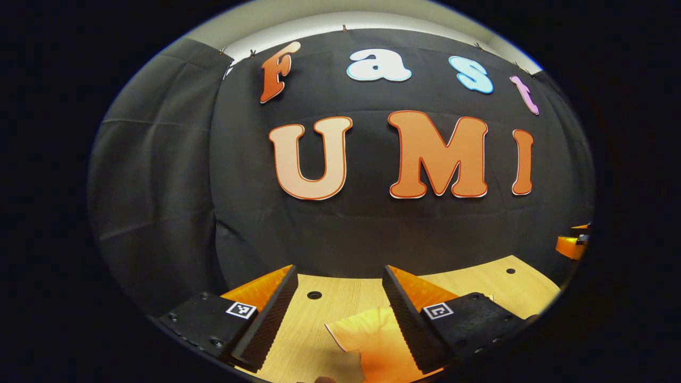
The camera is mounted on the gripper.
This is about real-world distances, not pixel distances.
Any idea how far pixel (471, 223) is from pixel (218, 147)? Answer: roughly 40.6 inches
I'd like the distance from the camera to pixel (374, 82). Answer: roughly 17.8 inches
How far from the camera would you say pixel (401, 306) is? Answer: roughly 3.4 inches
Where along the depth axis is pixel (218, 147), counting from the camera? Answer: roughly 22.5 inches
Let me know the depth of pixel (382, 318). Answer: roughly 15.9 inches
